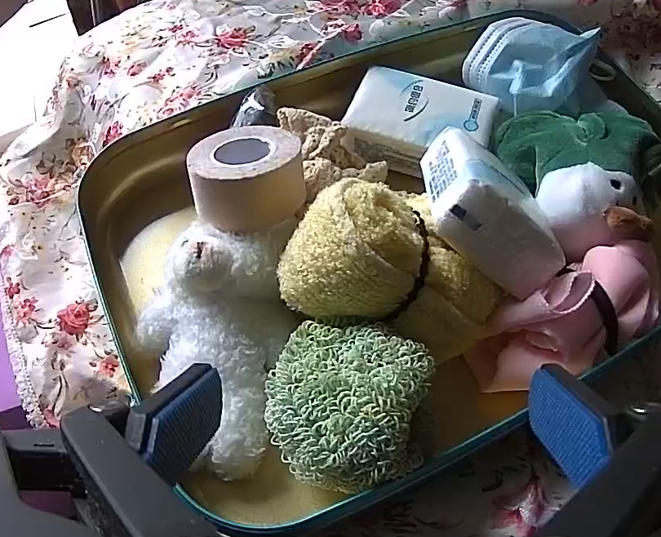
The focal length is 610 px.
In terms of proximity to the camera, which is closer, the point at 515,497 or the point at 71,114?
the point at 515,497

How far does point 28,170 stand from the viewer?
404mm

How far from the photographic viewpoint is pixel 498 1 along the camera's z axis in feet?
1.141

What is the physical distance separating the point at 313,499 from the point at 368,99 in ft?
0.639

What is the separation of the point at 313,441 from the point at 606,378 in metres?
0.143

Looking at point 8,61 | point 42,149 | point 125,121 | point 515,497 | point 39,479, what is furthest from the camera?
point 8,61

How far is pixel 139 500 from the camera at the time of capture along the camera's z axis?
7.4 cm

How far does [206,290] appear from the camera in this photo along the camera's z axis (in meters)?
0.233

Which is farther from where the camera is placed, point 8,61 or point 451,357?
point 8,61

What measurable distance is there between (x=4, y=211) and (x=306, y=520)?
1.031 ft

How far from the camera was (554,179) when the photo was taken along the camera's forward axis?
252 mm

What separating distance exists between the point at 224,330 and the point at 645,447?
17.7cm

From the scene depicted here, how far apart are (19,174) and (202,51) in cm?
16.5

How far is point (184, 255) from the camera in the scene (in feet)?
0.764

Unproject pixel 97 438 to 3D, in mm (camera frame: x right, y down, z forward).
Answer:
(-38, 27, 90)

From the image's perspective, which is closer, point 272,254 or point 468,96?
point 272,254

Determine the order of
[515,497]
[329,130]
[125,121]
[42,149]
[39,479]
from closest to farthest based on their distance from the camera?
[39,479], [515,497], [329,130], [125,121], [42,149]

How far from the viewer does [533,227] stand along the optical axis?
219 mm

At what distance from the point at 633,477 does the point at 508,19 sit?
29.9cm

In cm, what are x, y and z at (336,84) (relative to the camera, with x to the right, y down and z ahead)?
(0.3, -10.1, 32.2)

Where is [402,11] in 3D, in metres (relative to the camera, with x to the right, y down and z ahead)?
(0.048, -0.176, 0.387)

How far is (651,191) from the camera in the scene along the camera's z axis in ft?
0.867

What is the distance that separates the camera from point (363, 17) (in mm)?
389
